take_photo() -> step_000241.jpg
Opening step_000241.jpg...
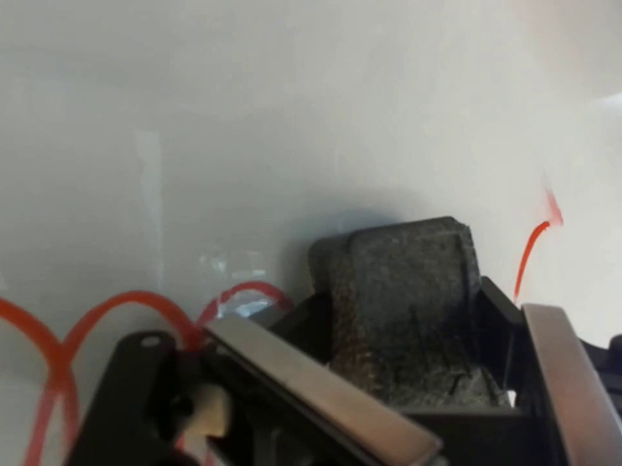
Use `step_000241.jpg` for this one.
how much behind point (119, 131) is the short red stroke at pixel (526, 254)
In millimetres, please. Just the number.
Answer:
62
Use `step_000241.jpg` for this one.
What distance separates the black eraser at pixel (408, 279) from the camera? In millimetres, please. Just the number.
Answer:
139
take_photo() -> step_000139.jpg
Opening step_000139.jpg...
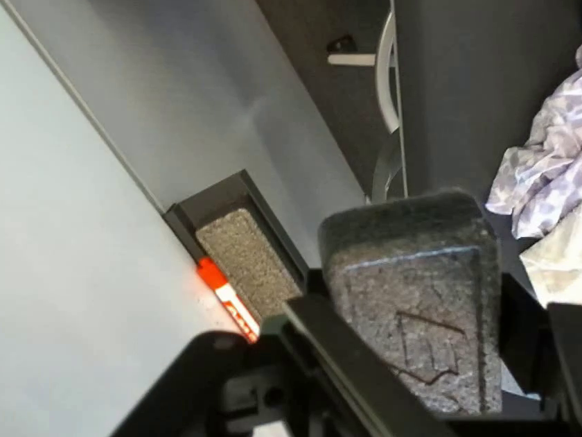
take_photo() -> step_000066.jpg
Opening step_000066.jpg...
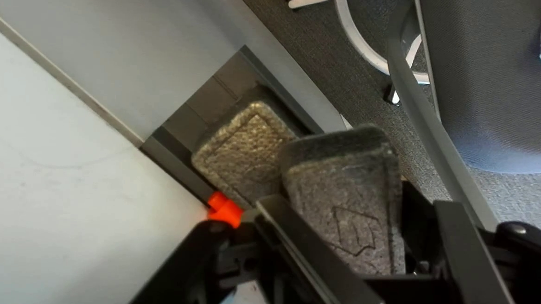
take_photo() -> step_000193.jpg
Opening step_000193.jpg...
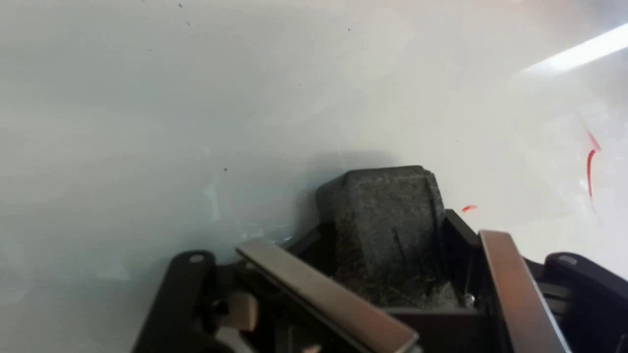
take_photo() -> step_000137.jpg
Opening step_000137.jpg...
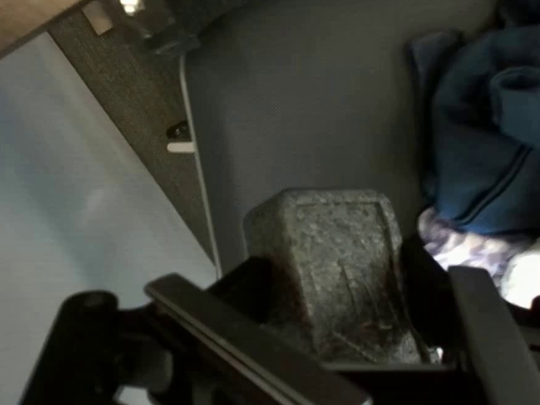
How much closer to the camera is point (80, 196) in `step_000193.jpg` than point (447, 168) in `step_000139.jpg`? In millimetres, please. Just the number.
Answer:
393
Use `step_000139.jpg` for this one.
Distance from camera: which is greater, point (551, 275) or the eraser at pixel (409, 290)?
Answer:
point (551, 275)
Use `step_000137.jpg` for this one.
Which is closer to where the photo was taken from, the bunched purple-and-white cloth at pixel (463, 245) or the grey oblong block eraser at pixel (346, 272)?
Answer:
grey oblong block eraser
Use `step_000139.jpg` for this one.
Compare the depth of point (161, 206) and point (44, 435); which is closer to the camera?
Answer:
point (44, 435)
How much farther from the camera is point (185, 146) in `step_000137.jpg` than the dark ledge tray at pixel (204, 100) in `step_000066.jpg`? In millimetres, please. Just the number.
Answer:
791
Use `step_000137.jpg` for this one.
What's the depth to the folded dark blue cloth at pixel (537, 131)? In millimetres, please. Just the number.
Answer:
279
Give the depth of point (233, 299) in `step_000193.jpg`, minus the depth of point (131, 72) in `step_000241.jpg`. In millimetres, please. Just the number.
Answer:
-36
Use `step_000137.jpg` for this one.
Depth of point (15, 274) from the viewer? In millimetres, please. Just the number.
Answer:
469
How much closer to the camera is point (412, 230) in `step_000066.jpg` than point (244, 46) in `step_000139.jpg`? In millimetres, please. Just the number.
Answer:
780
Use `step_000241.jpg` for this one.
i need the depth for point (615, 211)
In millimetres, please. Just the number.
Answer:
225
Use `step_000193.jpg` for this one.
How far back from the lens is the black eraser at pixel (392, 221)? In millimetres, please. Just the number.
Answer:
136
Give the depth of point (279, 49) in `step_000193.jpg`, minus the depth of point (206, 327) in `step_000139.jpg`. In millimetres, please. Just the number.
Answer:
-224
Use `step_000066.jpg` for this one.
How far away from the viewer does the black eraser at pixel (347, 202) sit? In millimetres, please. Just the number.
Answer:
136
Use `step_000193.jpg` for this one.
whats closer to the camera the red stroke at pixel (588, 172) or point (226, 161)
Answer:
point (226, 161)
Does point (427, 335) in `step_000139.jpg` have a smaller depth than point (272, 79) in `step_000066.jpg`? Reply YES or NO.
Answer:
YES.
